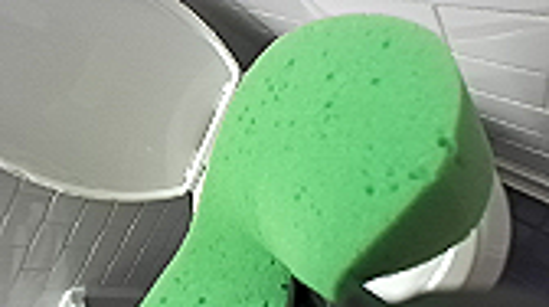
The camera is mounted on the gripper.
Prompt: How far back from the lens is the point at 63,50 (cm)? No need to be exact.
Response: 43

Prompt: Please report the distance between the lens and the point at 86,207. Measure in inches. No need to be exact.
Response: 31

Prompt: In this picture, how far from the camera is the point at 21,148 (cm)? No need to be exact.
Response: 43

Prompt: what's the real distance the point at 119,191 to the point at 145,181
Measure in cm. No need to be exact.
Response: 5

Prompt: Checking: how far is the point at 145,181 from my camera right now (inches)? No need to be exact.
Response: 21

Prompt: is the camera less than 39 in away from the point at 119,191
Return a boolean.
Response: true

